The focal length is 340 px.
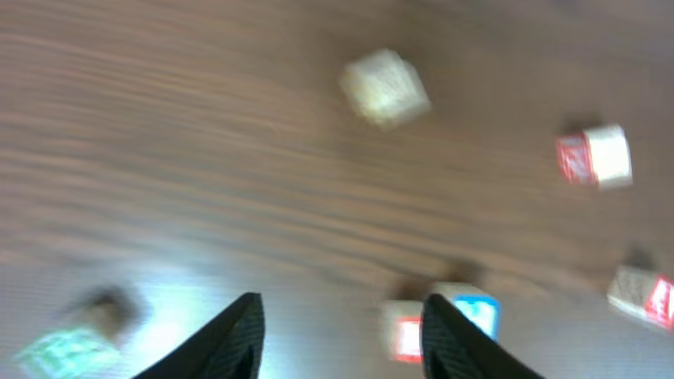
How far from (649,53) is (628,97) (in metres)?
0.041

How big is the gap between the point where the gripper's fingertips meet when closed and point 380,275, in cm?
16.0

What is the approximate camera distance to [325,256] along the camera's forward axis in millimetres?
243

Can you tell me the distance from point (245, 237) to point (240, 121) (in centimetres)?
7.9

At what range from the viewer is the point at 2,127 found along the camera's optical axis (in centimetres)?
20.8

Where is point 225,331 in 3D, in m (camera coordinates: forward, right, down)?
(0.070, -0.023, 0.029)

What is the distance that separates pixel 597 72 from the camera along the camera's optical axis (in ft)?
0.900

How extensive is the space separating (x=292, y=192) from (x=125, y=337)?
14.6cm

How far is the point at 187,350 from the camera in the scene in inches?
2.46

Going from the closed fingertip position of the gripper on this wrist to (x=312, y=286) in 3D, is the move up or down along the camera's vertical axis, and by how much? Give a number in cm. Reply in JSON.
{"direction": "down", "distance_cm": 3.5}

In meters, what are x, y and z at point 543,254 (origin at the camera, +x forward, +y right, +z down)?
(0.271, 0.163, 0.051)

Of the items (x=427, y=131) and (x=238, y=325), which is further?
(x=427, y=131)

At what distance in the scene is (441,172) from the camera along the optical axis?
0.255 meters

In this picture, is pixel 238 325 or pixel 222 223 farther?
pixel 222 223

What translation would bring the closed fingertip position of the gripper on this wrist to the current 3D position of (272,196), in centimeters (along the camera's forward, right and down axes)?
(14.0, -4.5, -2.9)

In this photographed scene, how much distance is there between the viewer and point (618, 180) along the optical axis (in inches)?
11.03

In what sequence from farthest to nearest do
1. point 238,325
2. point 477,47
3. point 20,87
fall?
1. point 477,47
2. point 20,87
3. point 238,325

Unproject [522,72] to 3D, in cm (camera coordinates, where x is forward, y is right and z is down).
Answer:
(26.4, 14.2, -9.2)

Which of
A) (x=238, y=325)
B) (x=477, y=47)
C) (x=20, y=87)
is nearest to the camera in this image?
(x=238, y=325)

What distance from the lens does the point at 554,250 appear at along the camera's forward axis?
0.272 meters

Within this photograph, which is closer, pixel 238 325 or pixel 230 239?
pixel 238 325

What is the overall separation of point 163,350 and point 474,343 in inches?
9.07

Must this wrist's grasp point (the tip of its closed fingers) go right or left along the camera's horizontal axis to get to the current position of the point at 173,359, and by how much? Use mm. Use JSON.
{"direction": "left", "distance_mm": 28}

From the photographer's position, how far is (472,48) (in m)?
0.256

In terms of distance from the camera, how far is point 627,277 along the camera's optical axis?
27.3 cm

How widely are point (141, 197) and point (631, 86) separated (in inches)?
15.19

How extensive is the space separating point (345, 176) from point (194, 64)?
126mm
